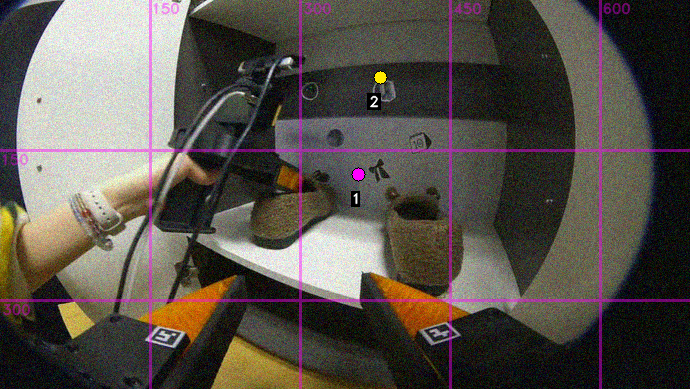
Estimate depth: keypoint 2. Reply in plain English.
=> The image puts keypoint 2 at a depth of 0.401 metres.
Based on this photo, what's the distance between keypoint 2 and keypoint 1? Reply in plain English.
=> The real-world distance between keypoint 2 and keypoint 1 is approximately 0.225 metres.
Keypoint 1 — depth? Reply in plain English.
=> The range from the camera to keypoint 1 is 0.475 metres.
